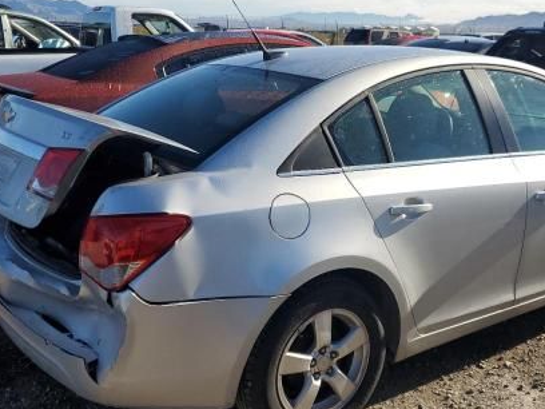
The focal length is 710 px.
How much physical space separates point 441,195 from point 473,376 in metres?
1.04

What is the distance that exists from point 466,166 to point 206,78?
1360mm

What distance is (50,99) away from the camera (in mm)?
5778

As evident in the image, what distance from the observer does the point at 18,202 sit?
2.93 m

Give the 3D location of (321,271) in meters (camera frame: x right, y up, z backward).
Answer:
(0.19, -0.26, -2.72)

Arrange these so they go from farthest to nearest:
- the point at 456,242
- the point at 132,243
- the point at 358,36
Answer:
the point at 358,36
the point at 456,242
the point at 132,243

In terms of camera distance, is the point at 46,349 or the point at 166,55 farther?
the point at 166,55

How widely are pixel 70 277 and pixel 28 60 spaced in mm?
6905

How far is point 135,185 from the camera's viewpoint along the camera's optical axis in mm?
2593

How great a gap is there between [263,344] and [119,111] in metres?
1.53

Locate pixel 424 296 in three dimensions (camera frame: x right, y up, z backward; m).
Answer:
(0.68, -0.41, -3.15)

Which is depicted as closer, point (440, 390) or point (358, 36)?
point (440, 390)

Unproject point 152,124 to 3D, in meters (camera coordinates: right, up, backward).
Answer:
(-0.53, 0.35, -3.26)

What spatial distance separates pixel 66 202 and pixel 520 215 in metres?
2.11

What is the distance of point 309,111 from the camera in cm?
294

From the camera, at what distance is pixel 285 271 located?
2.63 m

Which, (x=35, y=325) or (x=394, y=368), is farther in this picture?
(x=394, y=368)

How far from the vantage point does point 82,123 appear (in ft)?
9.08

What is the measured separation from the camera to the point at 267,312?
2624 millimetres

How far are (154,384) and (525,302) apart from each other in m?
2.03

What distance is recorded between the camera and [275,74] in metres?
3.38

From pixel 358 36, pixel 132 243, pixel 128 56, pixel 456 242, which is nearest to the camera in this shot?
pixel 132 243

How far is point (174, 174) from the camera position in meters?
2.69
